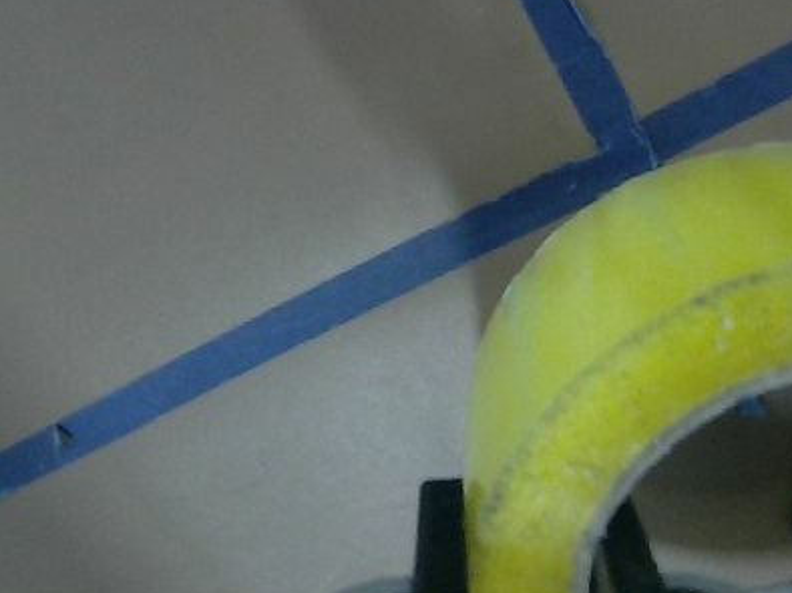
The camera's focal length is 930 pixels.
So is the tape at pixel [736, 276] left of the fingers, or right of them? Right.
